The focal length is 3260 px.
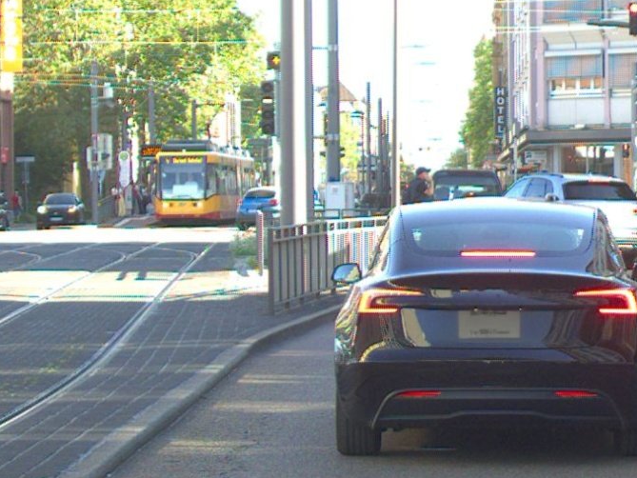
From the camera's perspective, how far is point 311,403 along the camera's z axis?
23156mm

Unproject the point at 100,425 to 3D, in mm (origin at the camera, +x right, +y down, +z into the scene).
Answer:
(-1323, 1122, 19900)

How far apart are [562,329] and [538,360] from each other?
0.74 ft

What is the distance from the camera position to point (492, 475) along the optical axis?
1752cm

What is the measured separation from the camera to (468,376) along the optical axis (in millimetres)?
17445

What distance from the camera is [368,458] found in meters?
18.0

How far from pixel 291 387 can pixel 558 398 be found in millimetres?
7870

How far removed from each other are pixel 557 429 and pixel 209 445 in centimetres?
275

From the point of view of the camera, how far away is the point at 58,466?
55.9 feet

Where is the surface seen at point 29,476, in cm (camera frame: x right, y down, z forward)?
(-145, 119, 1652)

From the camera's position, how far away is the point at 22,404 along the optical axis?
22042 millimetres

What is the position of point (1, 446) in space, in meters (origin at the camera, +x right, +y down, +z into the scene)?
(-1.79, 1.17, 18.60)

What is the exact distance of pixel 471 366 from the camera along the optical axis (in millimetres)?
17352

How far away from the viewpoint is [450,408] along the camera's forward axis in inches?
683

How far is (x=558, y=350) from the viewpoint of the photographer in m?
17.3
